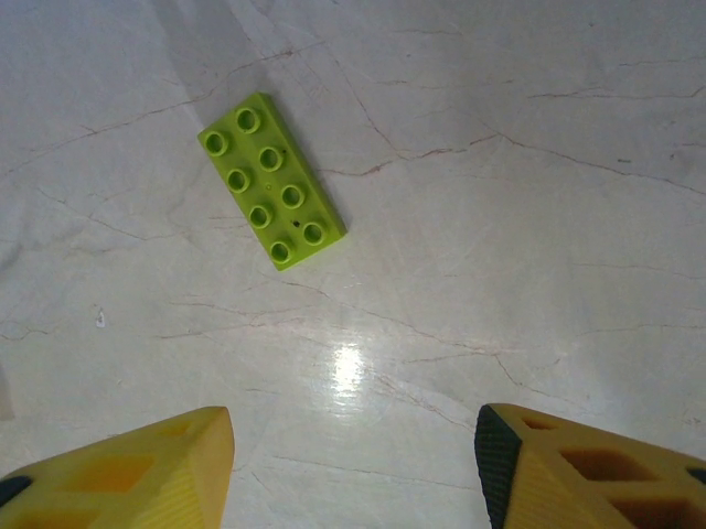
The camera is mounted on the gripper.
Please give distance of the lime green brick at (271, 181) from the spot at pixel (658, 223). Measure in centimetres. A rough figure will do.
14 cm
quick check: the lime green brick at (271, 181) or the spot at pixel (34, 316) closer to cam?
the lime green brick at (271, 181)
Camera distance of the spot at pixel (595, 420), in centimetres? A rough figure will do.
17 cm
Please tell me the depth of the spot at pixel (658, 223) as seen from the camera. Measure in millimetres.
150 mm
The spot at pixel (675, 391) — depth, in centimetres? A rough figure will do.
16 cm
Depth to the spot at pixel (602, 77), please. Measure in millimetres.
141 mm
